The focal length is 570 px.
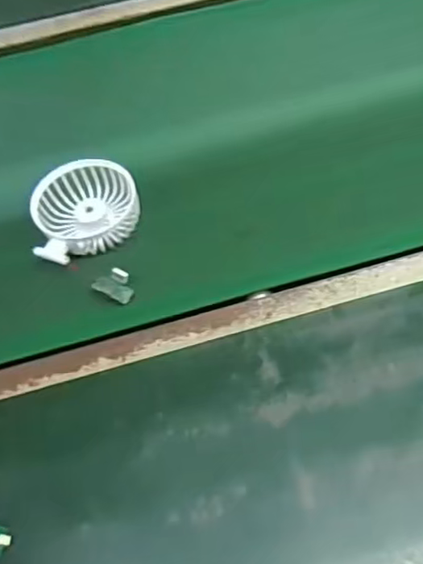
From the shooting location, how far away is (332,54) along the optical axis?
2.644ft

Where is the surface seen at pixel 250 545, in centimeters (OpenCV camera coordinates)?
(2.5, 17.8, 36.5)

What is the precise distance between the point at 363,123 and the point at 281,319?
1.504 ft

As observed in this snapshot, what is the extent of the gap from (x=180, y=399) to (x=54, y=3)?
570 mm

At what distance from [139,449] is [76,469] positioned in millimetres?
46

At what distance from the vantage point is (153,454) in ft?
1.347

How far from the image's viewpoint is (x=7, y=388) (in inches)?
18.35

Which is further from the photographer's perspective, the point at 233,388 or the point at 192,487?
the point at 233,388

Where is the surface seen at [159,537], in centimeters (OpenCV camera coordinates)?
(-3.5, 17.2, 37.4)

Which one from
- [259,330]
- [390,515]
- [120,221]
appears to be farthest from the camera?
[120,221]

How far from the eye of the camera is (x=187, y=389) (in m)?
0.438

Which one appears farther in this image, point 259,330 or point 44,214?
point 44,214

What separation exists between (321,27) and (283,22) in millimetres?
51

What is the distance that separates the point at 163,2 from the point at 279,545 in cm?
60.8

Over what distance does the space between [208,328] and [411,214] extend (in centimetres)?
46.4

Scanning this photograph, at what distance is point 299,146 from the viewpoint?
32.79 inches

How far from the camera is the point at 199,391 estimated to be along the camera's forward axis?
1.430 ft

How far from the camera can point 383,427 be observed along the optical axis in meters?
0.393

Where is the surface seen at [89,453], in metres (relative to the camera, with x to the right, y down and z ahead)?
(-0.088, 0.126, 0.419)

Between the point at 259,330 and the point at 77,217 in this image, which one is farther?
the point at 77,217

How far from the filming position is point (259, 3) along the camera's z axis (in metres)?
0.784

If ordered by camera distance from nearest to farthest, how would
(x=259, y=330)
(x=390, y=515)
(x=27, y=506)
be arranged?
(x=390, y=515), (x=27, y=506), (x=259, y=330)

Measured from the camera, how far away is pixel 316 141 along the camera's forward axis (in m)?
0.830
